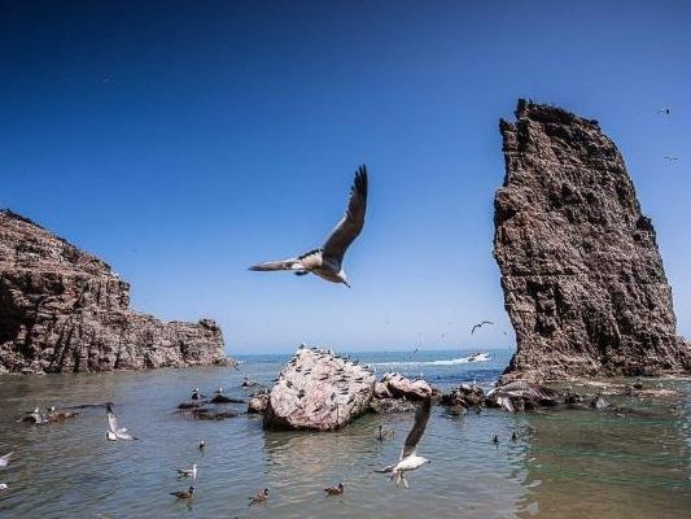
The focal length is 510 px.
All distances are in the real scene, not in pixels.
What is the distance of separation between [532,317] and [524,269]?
3520 millimetres

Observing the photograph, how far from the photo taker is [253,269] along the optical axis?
5078 millimetres

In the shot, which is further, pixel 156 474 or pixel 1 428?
pixel 1 428

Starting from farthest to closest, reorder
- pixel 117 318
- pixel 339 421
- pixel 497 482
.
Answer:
pixel 117 318 → pixel 339 421 → pixel 497 482

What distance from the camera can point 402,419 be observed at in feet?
73.5

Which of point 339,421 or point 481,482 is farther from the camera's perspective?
point 339,421

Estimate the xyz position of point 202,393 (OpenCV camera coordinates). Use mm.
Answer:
(-9846, 9270, 35132)

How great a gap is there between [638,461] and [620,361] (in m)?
25.7

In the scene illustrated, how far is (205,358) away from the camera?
74330 millimetres

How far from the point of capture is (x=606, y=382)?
111ft

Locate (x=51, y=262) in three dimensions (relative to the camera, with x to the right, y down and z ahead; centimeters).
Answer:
(-3731, 42, 6458)

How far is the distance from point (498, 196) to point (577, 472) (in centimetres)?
2680

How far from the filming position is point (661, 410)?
23551 mm

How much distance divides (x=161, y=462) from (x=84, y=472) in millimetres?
2142

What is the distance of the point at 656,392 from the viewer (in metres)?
28.5

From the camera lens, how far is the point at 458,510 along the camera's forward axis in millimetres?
11123

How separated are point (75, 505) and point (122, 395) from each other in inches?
939

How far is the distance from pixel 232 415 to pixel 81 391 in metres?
17.3

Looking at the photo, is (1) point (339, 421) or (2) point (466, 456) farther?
(1) point (339, 421)

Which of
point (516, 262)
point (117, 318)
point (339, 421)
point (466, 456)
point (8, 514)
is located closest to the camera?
point (8, 514)

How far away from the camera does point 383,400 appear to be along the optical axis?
2612cm

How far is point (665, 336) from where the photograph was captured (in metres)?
38.9

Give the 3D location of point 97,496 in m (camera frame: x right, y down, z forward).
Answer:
(-6.10, 5.83, 12.54)
